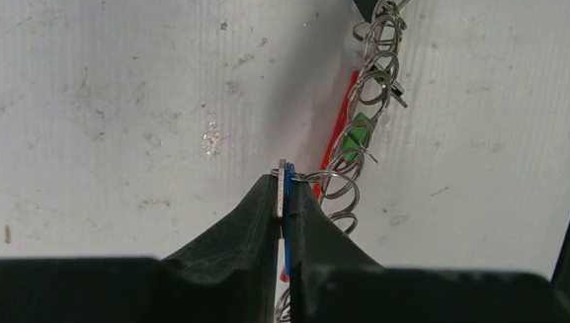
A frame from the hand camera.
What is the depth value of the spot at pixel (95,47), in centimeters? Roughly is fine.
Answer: Roughly 23 centimeters.
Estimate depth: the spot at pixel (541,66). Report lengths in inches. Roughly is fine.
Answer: About 9 inches from the camera.
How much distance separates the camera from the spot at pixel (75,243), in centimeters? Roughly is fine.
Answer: It's about 27 centimeters away.
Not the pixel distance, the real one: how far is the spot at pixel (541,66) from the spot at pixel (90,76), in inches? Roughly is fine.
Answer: roughly 10 inches
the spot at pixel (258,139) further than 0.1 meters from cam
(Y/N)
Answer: Y
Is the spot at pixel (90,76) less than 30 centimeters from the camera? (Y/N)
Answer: Y
